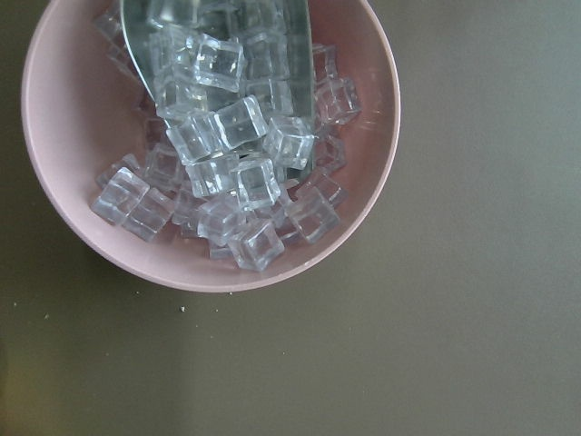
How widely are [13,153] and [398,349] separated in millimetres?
326

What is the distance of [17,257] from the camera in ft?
1.004

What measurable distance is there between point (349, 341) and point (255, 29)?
9.14 inches

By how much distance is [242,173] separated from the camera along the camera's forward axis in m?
0.235

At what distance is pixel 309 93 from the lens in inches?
9.51

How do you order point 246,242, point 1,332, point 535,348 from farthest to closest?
point 535,348 → point 1,332 → point 246,242

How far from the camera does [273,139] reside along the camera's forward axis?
0.234 m

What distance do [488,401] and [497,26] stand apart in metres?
0.304

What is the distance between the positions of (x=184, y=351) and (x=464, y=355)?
220 millimetres

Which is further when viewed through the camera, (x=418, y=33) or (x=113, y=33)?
(x=418, y=33)

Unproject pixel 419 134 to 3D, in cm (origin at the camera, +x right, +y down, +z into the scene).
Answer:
(10.2, -6.5, 33.3)

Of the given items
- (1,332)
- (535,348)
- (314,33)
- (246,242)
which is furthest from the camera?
(535,348)

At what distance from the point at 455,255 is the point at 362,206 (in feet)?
0.457

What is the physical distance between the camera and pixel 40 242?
0.308 metres

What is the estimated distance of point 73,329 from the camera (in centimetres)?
31.0

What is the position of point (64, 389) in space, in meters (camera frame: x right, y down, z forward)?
(-0.167, 0.127, 0.309)

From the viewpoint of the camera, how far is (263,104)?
236mm

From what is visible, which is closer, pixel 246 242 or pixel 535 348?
pixel 246 242

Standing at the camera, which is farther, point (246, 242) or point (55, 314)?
point (55, 314)

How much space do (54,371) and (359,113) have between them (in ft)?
0.939

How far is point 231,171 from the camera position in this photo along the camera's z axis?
23.7 cm

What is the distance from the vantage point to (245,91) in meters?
0.236

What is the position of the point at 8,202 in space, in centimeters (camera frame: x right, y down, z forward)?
(-20.7, -1.1, 30.6)
